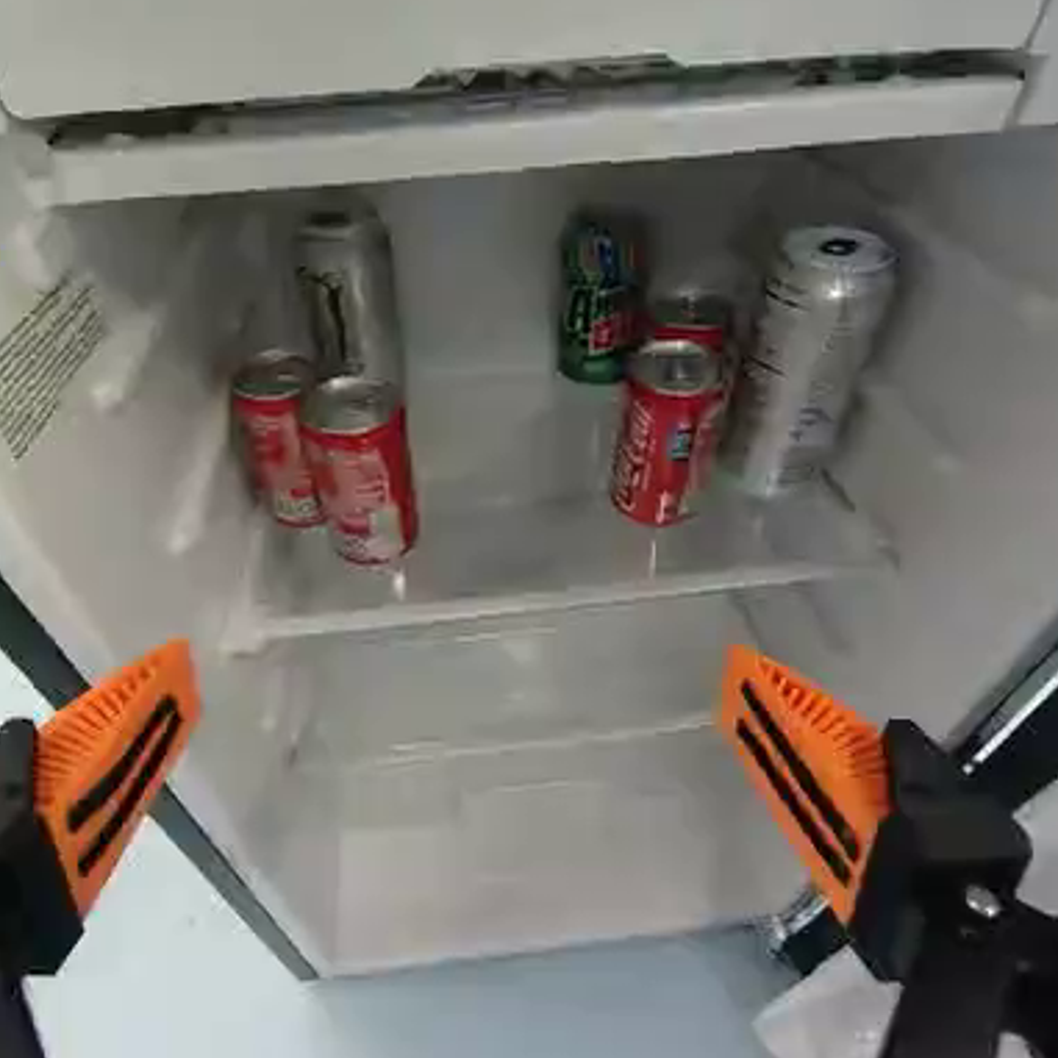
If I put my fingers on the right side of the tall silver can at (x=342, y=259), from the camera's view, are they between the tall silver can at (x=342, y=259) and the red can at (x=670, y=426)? yes
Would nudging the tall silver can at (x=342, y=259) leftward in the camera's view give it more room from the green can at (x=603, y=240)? yes
